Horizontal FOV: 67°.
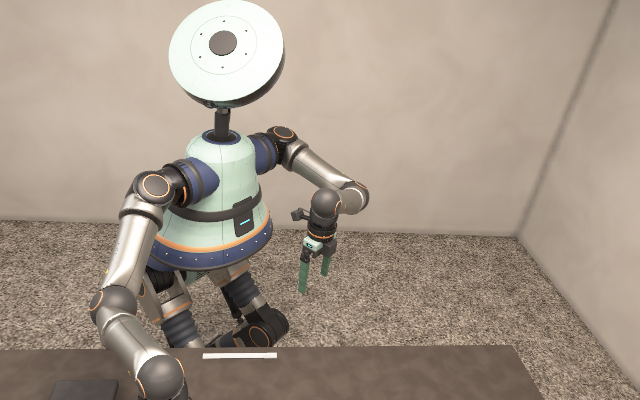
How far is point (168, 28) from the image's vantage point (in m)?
2.220

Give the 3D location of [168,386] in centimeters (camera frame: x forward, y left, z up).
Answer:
(70.6, 22.2, -27.3)

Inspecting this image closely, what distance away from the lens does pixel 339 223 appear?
292.8 centimetres

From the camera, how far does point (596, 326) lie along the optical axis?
2439 mm

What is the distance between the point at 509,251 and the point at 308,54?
5.701 feet

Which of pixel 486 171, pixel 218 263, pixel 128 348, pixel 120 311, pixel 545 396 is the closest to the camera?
pixel 128 348

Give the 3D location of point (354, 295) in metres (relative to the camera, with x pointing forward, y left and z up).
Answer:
(2.474, -0.177, -0.491)

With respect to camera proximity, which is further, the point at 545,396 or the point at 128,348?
the point at 545,396

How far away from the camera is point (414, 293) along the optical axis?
2.548 meters

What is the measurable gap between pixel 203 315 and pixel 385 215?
1259 millimetres

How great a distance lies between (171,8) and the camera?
2.177m

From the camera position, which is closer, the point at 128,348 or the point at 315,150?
the point at 128,348

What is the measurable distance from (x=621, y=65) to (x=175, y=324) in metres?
2.349

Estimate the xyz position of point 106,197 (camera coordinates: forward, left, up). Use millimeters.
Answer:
(2637, 1169, 14)

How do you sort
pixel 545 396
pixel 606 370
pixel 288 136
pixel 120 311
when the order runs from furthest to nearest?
pixel 606 370 > pixel 545 396 > pixel 288 136 > pixel 120 311

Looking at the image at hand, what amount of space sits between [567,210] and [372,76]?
1.329 metres

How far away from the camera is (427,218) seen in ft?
9.818

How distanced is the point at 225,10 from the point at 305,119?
4.499ft

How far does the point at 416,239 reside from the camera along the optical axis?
2986mm

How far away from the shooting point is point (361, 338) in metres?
2.229

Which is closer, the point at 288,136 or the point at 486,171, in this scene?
the point at 288,136

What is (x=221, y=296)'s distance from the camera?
7.691ft

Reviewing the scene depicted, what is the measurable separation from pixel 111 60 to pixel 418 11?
58.16 inches
